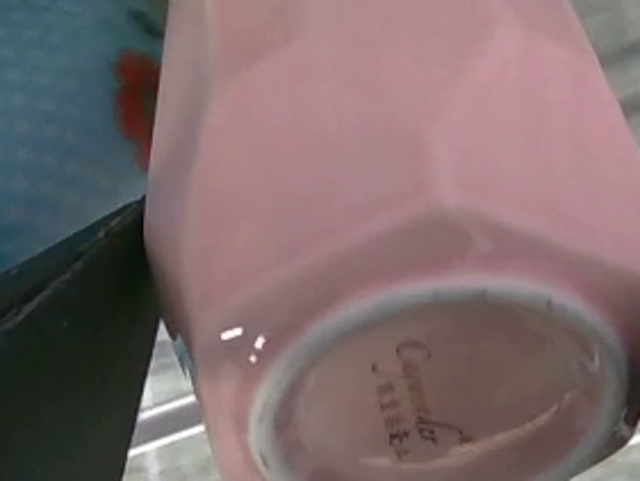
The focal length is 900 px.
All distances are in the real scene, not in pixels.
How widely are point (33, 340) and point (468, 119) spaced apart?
5.7 cm

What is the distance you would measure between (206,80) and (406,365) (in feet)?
0.153

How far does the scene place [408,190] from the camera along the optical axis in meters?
0.105

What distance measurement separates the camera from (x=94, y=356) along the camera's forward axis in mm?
126

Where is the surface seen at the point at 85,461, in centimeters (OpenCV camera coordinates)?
(-3.0, 2.8, 12.5)

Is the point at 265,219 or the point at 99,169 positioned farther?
the point at 99,169

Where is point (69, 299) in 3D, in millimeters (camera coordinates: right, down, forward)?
(-31, 7, 117)

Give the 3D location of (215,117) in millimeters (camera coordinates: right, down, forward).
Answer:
(-14, -16, 118)

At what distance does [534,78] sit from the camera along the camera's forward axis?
0.378 ft

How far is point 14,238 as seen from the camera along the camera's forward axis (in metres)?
0.156

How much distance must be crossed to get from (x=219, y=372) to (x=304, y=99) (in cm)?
3.5

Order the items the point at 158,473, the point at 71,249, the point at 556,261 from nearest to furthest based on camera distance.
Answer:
1. the point at 556,261
2. the point at 71,249
3. the point at 158,473

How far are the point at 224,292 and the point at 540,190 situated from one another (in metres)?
0.040

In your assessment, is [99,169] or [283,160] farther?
[99,169]

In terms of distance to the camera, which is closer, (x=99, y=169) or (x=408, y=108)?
(x=408, y=108)

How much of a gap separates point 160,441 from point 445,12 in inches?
9.90

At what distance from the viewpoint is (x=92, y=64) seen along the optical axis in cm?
18.2

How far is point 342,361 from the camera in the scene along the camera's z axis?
11.2 cm

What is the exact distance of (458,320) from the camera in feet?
0.354

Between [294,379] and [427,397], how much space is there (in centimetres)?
1.9

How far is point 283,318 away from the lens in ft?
0.352

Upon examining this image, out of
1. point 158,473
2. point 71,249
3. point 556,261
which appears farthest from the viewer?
point 158,473

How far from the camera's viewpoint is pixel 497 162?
10.7cm
